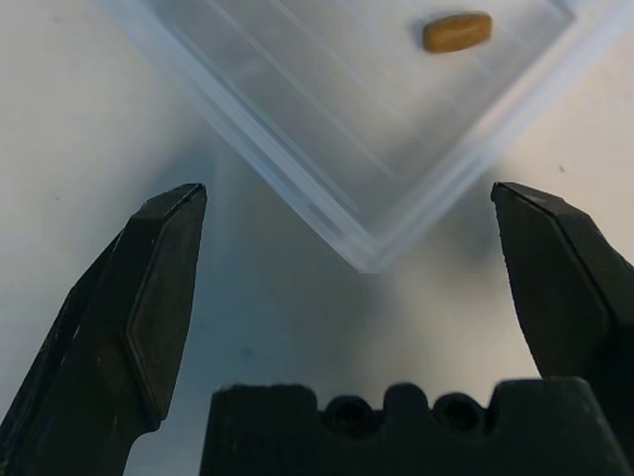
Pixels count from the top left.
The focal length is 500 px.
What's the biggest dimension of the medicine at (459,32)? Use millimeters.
Approximately 22 millimeters.
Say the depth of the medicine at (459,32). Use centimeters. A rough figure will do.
That's 14 centimeters.
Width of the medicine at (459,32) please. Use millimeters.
I'd estimate 11 millimeters.
